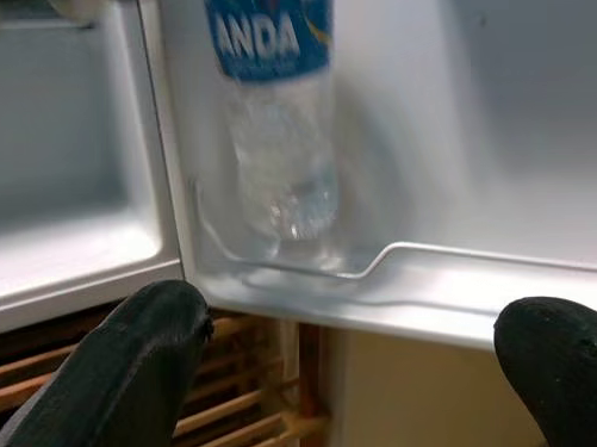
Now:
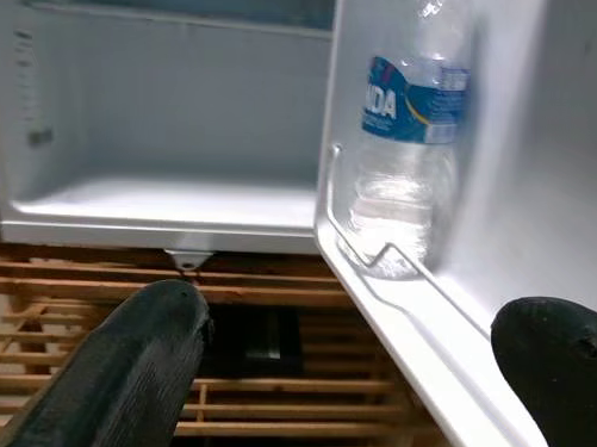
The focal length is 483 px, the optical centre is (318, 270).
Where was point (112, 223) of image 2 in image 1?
out of view
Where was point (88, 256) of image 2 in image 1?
out of view
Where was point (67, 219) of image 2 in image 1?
out of view
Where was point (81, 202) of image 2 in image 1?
out of view
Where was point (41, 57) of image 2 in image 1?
out of view
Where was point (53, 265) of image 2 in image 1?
out of view
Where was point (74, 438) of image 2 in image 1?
on the gripper
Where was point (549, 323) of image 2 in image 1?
on the gripper
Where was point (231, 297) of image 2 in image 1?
hidden
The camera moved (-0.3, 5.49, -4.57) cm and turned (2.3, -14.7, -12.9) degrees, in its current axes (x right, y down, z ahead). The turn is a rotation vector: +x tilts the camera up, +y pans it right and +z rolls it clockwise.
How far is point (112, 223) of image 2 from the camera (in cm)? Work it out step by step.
Match in image 1: out of view, so can't triangulate
Estimated depth ≈ 47.9 cm
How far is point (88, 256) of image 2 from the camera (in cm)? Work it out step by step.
Match in image 1: out of view, so can't triangulate
Estimated depth ≈ 48.4 cm
